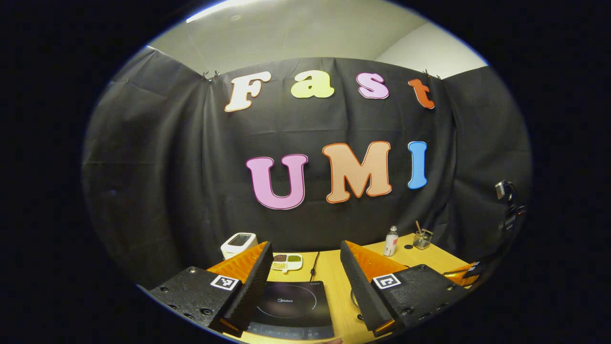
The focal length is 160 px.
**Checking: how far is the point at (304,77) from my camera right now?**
About 0.700 meters.

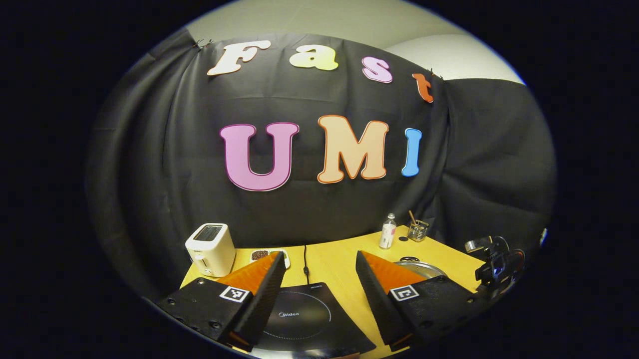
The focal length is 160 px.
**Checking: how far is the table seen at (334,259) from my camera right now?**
About 0.579 meters.

